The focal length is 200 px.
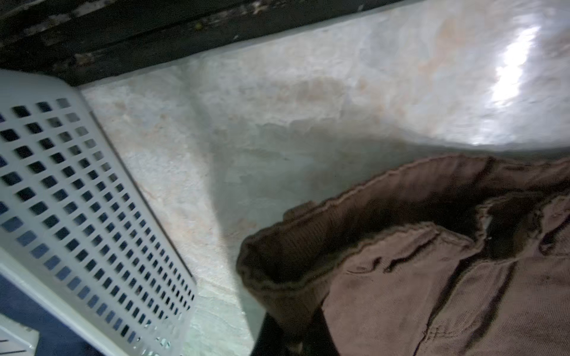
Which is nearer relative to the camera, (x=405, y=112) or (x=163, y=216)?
(x=405, y=112)

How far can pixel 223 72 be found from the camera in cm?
13.6

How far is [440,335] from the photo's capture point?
0.179 m

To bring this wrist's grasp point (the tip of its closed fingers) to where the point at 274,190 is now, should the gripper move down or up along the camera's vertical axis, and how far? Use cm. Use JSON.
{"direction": "up", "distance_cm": 3.8}

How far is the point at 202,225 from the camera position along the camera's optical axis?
0.224 m

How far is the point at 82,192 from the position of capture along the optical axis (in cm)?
15.6

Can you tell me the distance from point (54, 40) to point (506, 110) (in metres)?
0.342

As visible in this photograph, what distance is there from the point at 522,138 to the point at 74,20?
32.9 cm

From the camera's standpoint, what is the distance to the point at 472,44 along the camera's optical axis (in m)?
0.101

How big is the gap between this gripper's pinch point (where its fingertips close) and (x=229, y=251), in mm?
163

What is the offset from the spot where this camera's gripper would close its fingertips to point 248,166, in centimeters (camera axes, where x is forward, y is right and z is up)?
(7.6, -3.6, 5.7)

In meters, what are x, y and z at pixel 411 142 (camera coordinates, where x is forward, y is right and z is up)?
(0.131, 0.077, 0.020)

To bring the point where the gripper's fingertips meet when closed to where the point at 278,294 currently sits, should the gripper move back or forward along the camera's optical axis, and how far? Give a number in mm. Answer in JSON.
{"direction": "back", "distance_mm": 27}

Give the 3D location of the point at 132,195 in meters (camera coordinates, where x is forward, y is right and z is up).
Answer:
(0.201, -0.162, -0.019)

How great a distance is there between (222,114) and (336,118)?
3.34 inches

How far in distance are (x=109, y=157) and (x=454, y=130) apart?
274mm

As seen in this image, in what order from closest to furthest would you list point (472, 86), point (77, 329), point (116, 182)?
1. point (472, 86)
2. point (77, 329)
3. point (116, 182)

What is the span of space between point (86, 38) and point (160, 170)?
0.115 meters

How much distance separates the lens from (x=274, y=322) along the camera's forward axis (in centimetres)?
6.6

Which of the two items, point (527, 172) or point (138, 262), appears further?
point (138, 262)

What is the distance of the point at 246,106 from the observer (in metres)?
0.145

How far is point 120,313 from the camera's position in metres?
0.169

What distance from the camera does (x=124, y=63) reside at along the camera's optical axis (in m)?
0.160

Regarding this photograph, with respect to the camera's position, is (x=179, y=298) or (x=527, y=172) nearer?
(x=527, y=172)

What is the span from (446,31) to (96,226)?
267 mm

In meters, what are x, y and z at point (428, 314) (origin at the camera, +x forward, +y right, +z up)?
(0.169, 0.114, -0.110)

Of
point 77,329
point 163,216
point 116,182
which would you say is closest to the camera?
point 77,329
